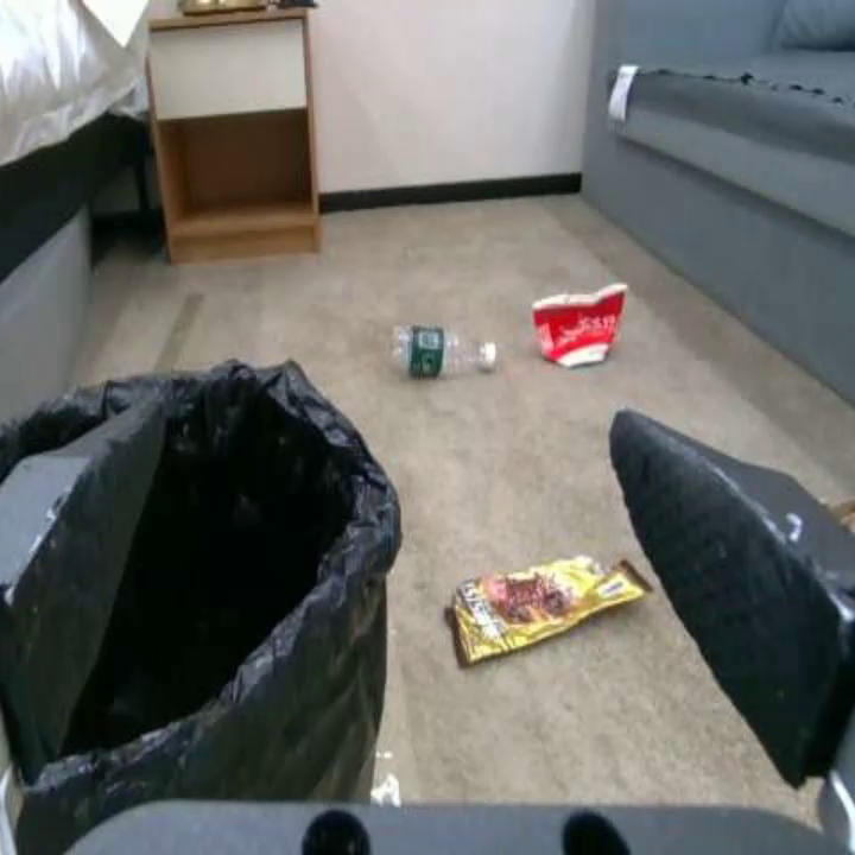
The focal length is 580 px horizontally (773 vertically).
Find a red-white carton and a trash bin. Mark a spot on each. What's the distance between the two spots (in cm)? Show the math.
Red-white carton: at (580, 324), depth ≈ 100.3 cm
Trash bin: at (248, 616), depth ≈ 43.6 cm
Difference in the image plane ≈ 54.1 cm
Depth difference = 100.3 - 43.6 = 56.7 cm
Distance = √(difference in the image plane² + depth difference²) = √(54.1² + 56.7²) = 78.4 cm
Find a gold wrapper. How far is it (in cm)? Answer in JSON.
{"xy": [545, 597], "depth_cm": 61.1}
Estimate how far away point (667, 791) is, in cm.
46.5
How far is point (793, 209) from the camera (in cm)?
89.9
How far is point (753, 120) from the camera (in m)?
0.983
